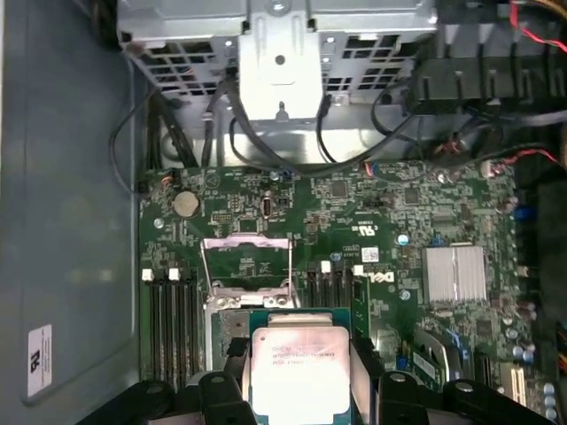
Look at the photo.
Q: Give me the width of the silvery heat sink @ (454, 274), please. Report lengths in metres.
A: Roughly 0.044m.
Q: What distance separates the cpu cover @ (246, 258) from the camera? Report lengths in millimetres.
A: Roughly 280mm.
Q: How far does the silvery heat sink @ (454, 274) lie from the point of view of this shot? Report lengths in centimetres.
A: Roughly 26.7cm.
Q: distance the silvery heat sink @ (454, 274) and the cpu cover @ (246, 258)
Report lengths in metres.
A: Roughly 0.160m.
